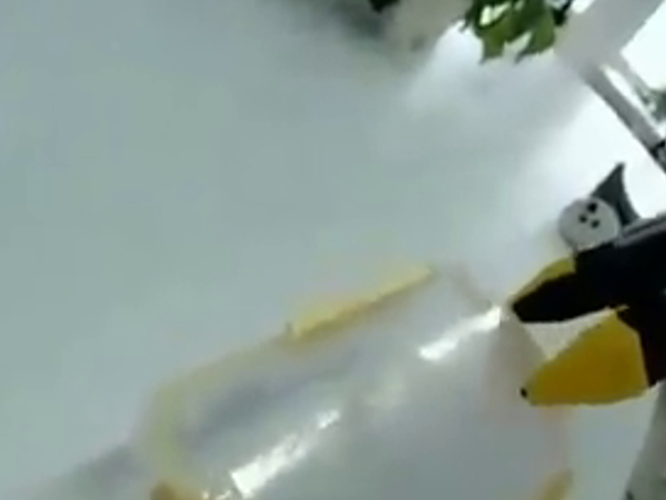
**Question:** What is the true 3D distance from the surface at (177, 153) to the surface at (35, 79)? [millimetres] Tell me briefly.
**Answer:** ~104 mm

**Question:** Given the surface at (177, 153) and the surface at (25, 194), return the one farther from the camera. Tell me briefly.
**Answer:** Farther: the surface at (177, 153)

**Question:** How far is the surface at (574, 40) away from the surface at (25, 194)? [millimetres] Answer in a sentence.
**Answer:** They're about 5495 mm apart.

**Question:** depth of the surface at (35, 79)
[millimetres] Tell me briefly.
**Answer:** Maybe 269 mm.

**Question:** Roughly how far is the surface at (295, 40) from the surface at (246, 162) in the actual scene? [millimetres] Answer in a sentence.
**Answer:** It's about 218 mm.

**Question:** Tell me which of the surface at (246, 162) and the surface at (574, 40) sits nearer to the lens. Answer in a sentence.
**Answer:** The surface at (246, 162) is in front.

